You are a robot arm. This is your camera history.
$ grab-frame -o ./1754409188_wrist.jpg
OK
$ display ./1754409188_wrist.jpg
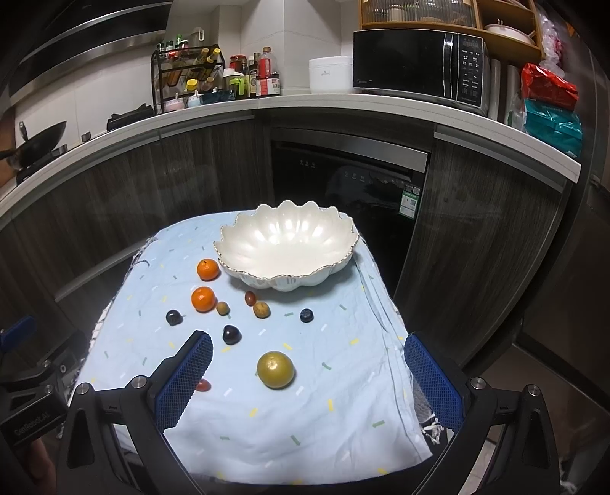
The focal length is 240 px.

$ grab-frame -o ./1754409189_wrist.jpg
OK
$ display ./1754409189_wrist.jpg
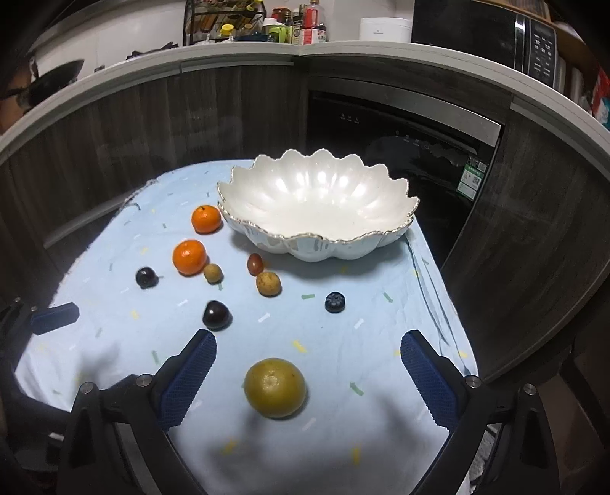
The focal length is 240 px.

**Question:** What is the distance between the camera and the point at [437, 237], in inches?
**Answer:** About 19.3 inches from the camera.

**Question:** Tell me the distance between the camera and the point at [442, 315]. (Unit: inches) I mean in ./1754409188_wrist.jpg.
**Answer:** 23.0 inches.

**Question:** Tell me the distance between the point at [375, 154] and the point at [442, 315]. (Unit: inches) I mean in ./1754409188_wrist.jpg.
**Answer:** roughly 19.0 inches

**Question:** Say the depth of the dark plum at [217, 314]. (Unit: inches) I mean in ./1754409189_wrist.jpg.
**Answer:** About 8.3 inches from the camera.

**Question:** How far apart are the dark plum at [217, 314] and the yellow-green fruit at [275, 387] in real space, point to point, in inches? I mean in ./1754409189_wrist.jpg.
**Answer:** Close to 3.9 inches.

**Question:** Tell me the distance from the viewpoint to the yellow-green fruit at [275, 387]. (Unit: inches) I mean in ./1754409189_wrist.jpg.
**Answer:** Around 5.7 inches.

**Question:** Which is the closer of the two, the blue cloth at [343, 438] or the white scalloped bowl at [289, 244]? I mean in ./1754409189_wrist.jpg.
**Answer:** The blue cloth is in front.

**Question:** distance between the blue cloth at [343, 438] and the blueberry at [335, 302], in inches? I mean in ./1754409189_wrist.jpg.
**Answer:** It's about 5.3 inches.

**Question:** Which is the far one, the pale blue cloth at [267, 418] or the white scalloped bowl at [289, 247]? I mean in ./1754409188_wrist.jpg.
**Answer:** The white scalloped bowl, I'd say.

